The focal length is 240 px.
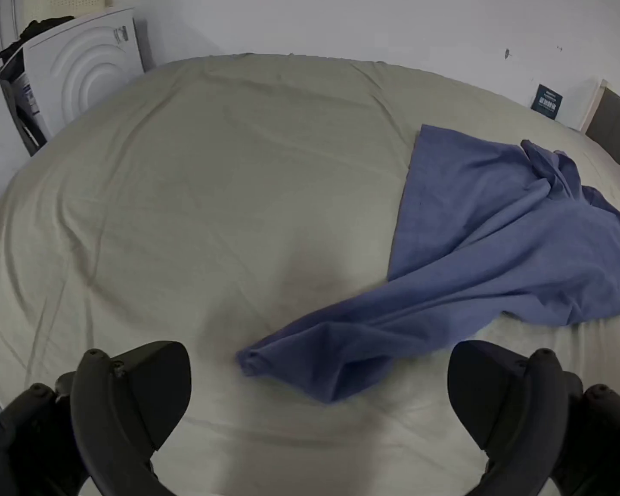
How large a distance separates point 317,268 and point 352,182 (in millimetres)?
124

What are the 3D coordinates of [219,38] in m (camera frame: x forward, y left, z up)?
(0.722, 0.391, 0.856)

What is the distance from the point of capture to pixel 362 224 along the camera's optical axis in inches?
10.05

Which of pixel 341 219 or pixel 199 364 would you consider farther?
pixel 341 219

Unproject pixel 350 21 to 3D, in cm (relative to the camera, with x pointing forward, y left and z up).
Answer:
(62.1, -13.9, 81.7)

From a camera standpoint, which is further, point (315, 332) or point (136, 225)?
point (136, 225)

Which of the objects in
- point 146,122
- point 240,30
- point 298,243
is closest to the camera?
point 298,243

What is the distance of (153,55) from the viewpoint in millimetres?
773

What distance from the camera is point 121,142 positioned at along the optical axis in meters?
0.354

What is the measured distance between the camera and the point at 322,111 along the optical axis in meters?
0.392

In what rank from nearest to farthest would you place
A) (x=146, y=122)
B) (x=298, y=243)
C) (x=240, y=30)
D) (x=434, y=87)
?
(x=298, y=243), (x=146, y=122), (x=434, y=87), (x=240, y=30)

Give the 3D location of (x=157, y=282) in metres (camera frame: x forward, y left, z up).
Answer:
(0.216, 0.152, -0.037)

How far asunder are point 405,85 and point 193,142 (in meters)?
0.540

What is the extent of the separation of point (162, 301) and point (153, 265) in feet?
0.142

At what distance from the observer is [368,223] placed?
25.6cm

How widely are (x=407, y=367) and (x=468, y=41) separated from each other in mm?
1090

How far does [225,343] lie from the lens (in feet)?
0.623

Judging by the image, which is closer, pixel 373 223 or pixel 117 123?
pixel 373 223

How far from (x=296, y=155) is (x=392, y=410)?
312 mm

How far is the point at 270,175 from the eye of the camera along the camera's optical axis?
29.5cm

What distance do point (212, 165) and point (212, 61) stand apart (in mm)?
644

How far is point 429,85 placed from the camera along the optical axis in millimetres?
549

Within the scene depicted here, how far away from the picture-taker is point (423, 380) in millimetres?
173
